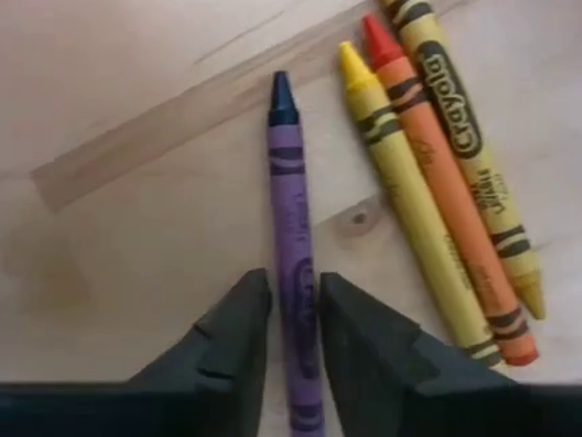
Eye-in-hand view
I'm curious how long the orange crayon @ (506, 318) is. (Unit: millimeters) 92
